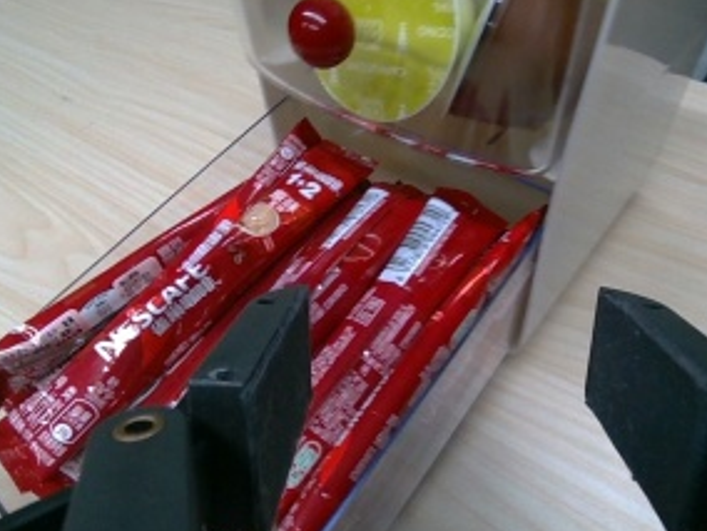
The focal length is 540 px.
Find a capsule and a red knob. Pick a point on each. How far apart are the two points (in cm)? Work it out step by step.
Capsule: pixel (407, 43), depth ≈ 15.0 cm
Red knob: pixel (319, 31), depth ≈ 13.3 cm
Offset in the image plane ≈ 2.2 cm
Depth offset = 15.0 − 13.3 = 1.7 cm
Total distance = √(offset in the image plane² + depth offset²) = √(2.2² + 1.7²) = 2.8 cm
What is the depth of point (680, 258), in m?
0.269
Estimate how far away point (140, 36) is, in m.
0.440
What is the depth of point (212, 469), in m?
0.070
